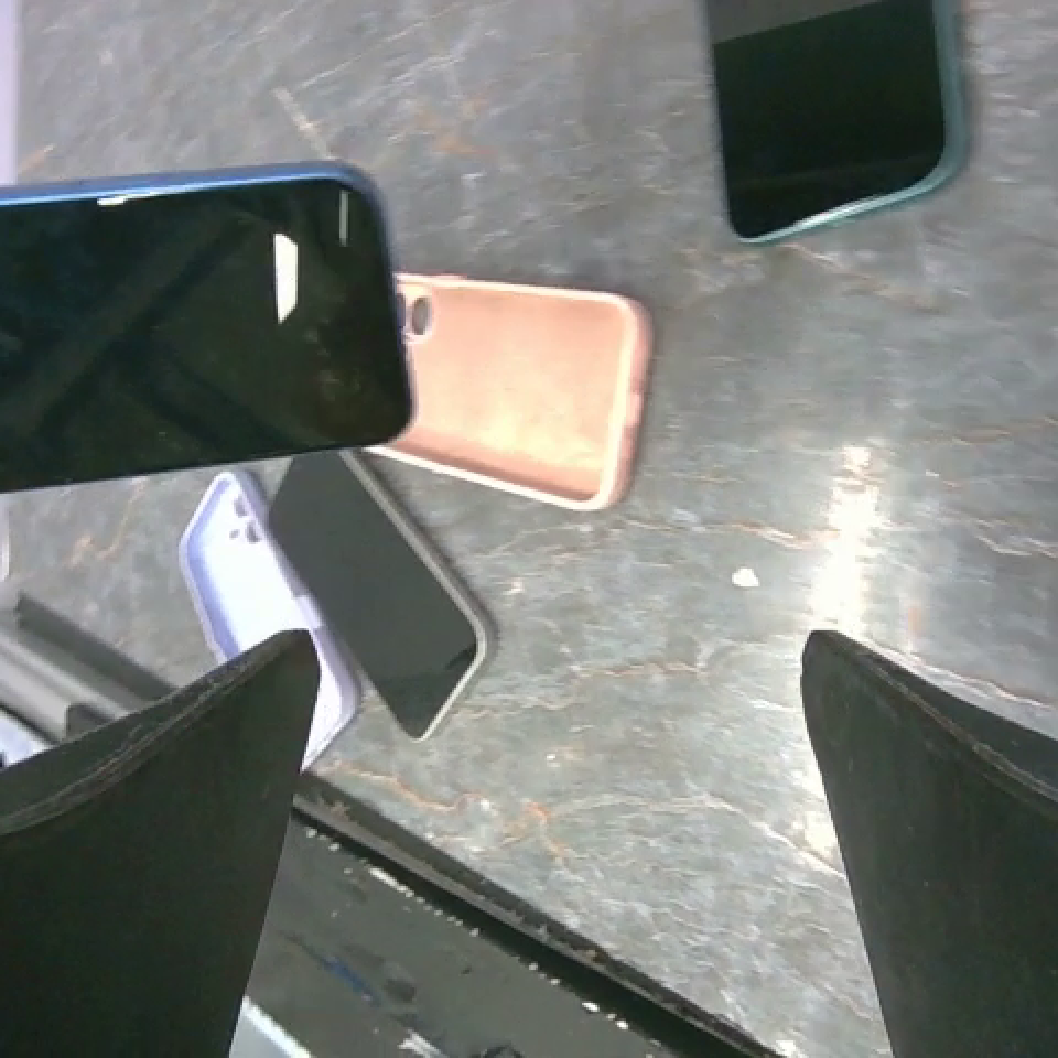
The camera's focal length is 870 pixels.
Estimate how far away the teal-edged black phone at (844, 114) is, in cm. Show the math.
True size: about 7.4 cm
Edges: (718, 123), (966, 107)
Apparent size = sqrt((966 - 718)^2 + (123 - 107)^2) = 249 px
Distance = focal length * true size / apparent size = 870 * 7.4 / 249 = 25.9 cm
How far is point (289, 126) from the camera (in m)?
0.42
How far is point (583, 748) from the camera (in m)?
0.32
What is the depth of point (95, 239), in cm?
17.4
